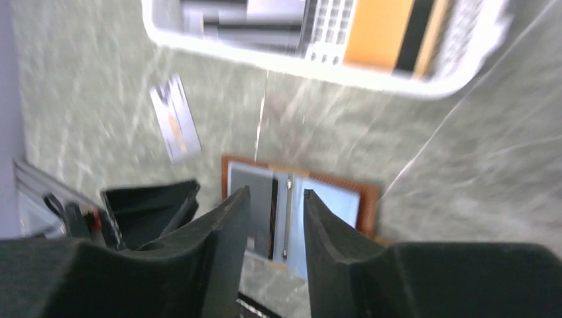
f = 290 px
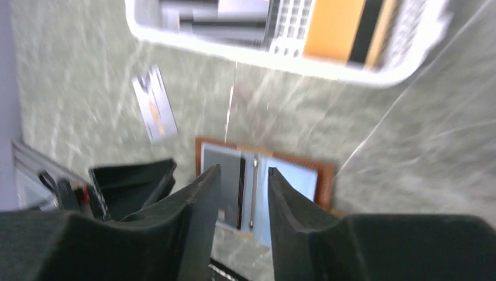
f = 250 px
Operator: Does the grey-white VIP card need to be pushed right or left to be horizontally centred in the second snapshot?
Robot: right
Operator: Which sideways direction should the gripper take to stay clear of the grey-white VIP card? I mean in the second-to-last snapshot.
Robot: right
